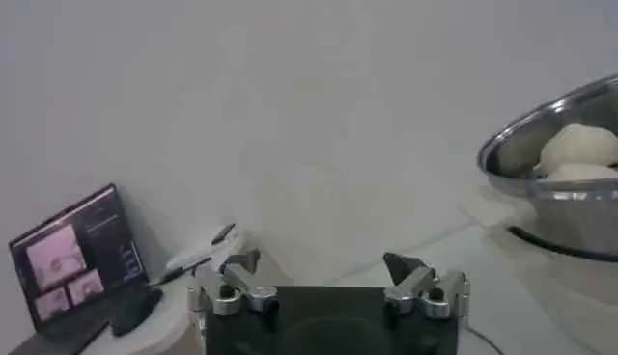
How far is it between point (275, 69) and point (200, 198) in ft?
1.123

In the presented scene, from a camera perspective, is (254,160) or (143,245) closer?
(254,160)

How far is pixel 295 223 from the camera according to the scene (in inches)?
28.47

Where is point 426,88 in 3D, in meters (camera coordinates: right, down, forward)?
(0.223, -0.179, 0.610)

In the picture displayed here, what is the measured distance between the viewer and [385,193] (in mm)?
673

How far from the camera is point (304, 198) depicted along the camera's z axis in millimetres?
706

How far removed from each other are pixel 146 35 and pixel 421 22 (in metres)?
0.575

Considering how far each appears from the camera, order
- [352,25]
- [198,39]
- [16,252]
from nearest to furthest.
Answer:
[352,25], [198,39], [16,252]

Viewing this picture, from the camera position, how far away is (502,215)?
0.303 metres

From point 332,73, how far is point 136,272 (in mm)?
648

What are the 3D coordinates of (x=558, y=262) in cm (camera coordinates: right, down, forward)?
(23.3, 7.6, 29.6)

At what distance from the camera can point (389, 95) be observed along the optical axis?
2.051 feet

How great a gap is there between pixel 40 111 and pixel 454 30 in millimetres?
956

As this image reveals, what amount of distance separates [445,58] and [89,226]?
90.3cm

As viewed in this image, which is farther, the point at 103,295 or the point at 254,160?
the point at 103,295

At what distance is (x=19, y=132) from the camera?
2.632ft

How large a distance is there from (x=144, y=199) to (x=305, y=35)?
0.540 meters

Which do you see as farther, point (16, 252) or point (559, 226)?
point (16, 252)

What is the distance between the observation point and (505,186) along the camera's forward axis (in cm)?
31.5

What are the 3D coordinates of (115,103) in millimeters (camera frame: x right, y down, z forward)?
(-455, -182, 740)

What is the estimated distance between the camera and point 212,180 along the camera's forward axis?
736 millimetres

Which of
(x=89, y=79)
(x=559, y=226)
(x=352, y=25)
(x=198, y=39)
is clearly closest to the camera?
(x=559, y=226)

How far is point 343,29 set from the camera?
614 mm
